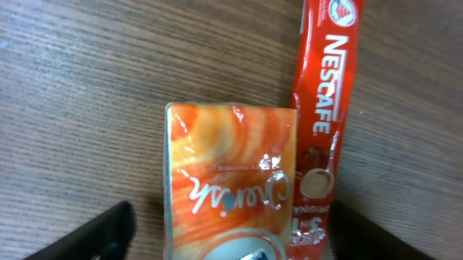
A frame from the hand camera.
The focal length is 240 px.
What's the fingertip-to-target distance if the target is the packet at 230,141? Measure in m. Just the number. 0.032
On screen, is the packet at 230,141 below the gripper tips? no
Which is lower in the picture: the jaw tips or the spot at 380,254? the spot at 380,254
